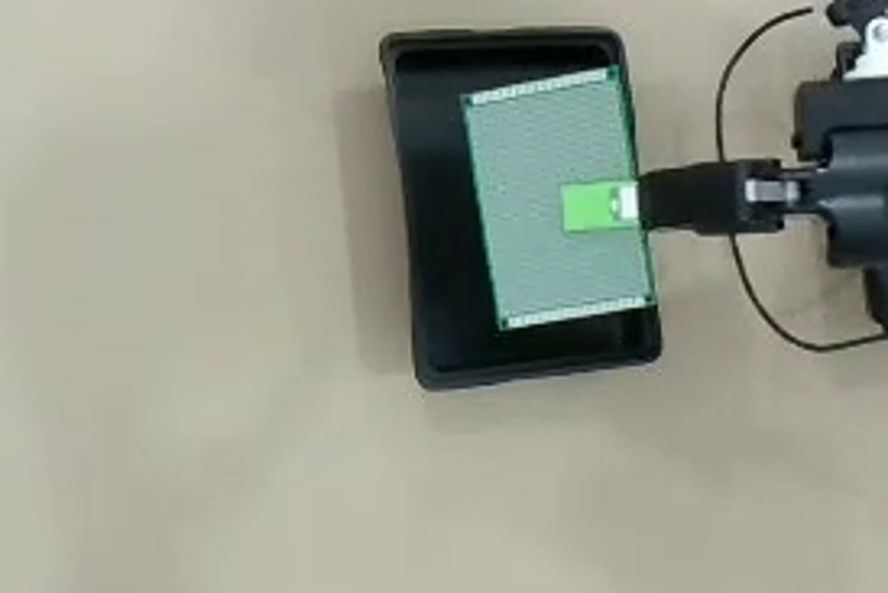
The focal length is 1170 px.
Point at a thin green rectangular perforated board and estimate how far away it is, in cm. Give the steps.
Position in the image: (555, 134)
Edges: (540, 81), (579, 315)
Size in the image = √((579 − 540)² + (315 − 81)²) = 237 px
Actual size ≈ 11.8 cm
Depth = focal length × actual size / size in the image = 1170 × 11.8 / 237 = 58.3 cm
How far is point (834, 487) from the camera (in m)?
0.719
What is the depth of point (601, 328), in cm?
65.4
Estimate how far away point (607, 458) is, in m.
0.664
